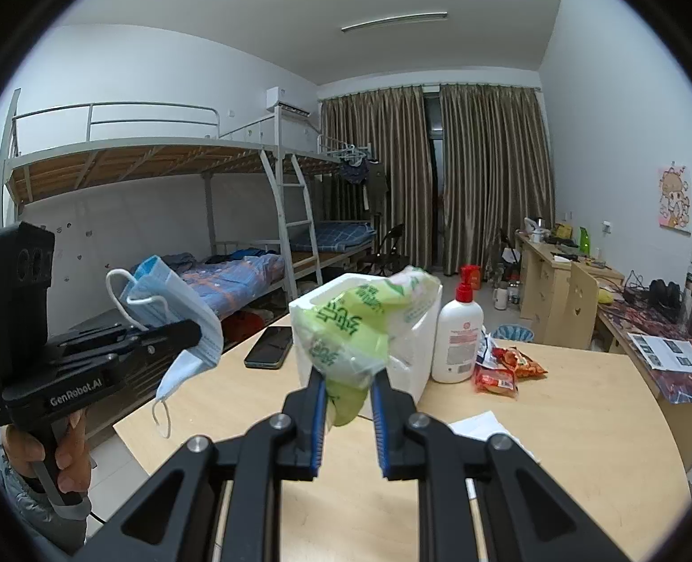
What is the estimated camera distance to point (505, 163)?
2859mm

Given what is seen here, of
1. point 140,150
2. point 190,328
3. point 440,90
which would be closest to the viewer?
point 190,328

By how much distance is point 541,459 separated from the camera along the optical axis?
22.6cm

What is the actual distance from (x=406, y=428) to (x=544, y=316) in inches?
73.27

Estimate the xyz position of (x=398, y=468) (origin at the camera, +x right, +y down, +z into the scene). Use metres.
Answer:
(0.015, 0.052, 0.062)

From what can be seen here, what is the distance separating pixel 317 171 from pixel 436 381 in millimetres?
3415

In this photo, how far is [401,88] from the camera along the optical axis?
123.58 inches

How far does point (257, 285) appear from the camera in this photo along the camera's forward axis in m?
1.661

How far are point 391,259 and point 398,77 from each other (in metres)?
2.726

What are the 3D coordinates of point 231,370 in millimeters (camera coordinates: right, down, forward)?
(-221, 170, 474)

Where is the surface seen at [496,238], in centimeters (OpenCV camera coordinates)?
(192.1, -57.4, 311.1)

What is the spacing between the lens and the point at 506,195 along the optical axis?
2.967 meters

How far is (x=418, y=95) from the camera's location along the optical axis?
307.4 cm

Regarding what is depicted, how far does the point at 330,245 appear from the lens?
3.210m

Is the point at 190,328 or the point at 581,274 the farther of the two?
the point at 581,274

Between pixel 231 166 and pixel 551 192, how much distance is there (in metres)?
3.657

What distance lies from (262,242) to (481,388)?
2068mm

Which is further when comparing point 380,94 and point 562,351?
point 380,94

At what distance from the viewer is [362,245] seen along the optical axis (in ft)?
11.466

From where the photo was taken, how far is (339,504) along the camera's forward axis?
8.60 inches

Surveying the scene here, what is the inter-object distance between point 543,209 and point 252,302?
354.5 cm

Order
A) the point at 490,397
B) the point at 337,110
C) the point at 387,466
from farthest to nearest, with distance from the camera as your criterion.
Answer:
1. the point at 337,110
2. the point at 490,397
3. the point at 387,466

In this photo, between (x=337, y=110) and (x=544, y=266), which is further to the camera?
(x=337, y=110)
